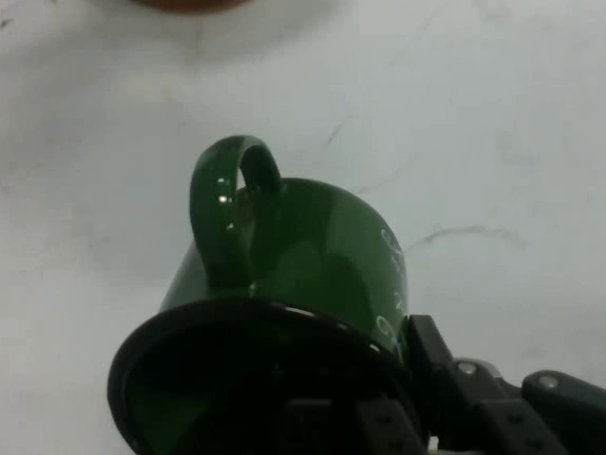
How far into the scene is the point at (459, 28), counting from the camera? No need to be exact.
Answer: approximately 369 mm
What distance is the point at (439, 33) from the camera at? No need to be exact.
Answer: approximately 370 mm
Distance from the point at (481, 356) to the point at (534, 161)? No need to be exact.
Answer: approximately 116 mm
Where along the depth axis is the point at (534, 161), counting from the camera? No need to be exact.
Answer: approximately 365 mm
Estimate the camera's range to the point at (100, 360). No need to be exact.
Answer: approximately 390 mm
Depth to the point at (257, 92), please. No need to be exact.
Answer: approximately 380 mm
